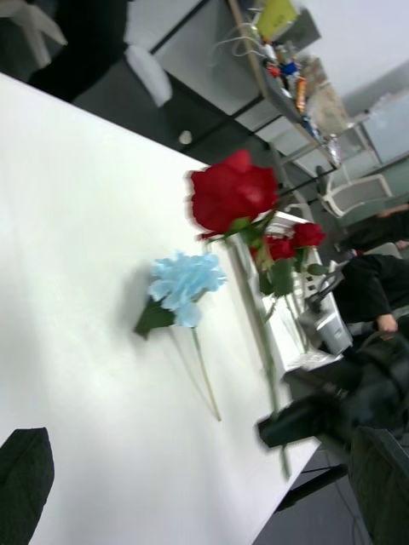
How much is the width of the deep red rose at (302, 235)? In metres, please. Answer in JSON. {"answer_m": 0.081}
